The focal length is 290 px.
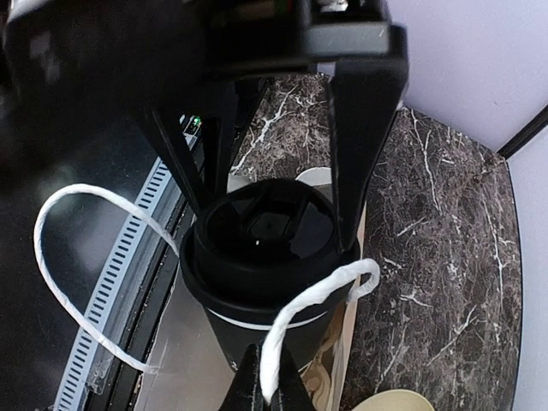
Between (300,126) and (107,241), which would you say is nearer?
(107,241)

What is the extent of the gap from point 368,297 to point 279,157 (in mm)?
288

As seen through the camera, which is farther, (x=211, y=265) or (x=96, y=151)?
(x=96, y=151)

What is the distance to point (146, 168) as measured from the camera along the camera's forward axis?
476 mm

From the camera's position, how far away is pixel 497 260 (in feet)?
1.651

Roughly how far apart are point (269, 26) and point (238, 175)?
16.76 inches

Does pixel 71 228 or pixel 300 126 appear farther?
pixel 300 126

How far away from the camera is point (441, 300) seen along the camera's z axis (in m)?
0.450

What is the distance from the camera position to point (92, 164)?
462mm

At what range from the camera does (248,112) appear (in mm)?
559

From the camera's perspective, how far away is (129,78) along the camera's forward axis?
0.132ft

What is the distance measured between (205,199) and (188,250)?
27 mm

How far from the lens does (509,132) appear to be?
0.631 metres

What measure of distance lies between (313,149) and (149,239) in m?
0.335

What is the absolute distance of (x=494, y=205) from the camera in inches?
22.44

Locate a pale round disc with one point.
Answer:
[402, 401]

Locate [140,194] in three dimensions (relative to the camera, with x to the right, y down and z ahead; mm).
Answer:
(-206, -19, 454)

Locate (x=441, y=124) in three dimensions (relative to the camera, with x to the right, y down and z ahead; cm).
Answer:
(45.8, -21.3, 65.3)
